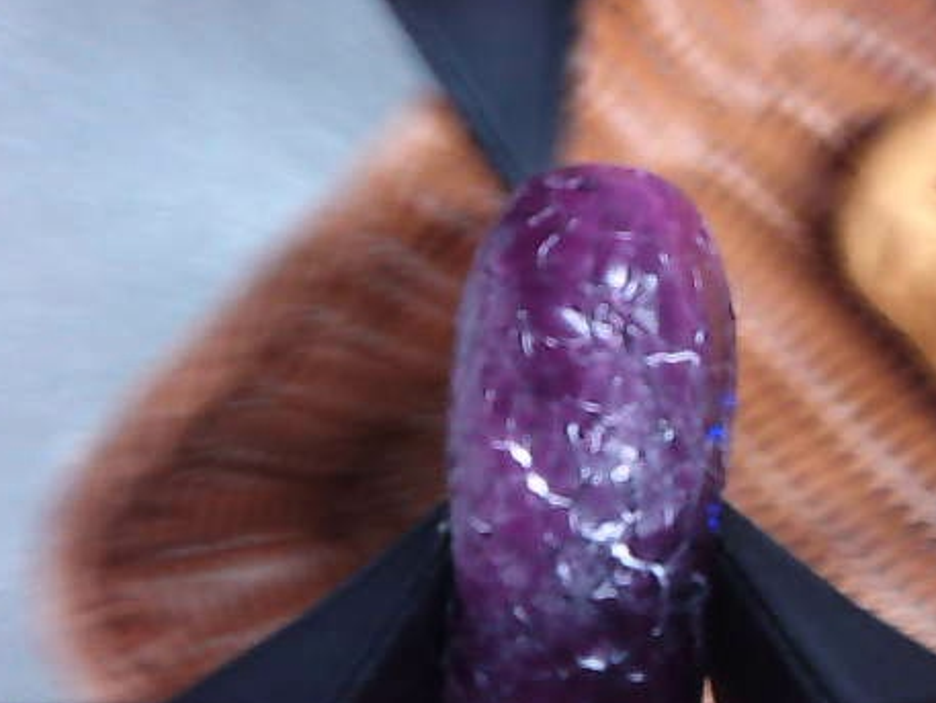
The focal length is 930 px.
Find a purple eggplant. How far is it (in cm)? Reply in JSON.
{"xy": [594, 347], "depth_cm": 9.7}
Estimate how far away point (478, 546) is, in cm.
10.3
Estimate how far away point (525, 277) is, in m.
0.10
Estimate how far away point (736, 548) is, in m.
0.11
